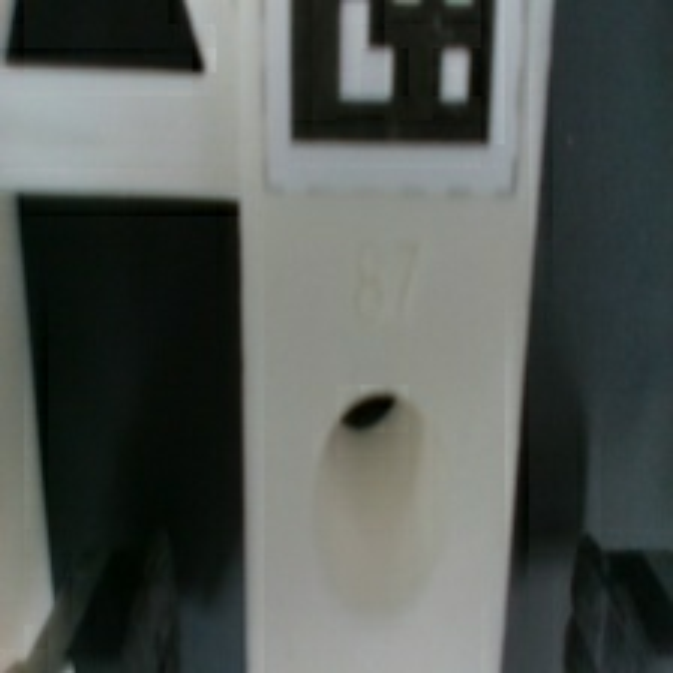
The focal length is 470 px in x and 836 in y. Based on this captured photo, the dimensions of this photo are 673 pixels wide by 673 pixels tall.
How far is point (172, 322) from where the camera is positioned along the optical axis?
79mm

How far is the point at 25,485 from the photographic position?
0.079 metres

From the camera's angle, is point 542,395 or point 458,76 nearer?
point 458,76

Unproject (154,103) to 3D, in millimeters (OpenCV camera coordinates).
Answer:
(-23, -16, 58)

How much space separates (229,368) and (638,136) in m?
0.071

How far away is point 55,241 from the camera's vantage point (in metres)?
0.076

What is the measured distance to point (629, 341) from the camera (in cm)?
8.3

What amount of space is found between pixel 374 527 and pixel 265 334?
0.080 feet

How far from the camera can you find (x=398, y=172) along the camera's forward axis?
5.0 cm

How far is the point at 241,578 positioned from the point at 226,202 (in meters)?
0.038

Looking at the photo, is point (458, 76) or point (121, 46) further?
point (121, 46)

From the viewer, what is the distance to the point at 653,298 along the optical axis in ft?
0.269

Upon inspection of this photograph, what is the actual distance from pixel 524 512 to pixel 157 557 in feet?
0.207

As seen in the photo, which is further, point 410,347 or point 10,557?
point 10,557

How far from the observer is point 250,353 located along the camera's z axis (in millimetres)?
52

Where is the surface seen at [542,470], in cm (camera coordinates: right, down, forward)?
(3.6, 1.4, 8.6)

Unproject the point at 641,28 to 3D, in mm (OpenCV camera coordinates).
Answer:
(47, -27, 75)

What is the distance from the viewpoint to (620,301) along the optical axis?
0.082 metres

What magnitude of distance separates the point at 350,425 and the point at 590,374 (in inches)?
1.67

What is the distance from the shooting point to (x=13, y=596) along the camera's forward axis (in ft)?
0.258
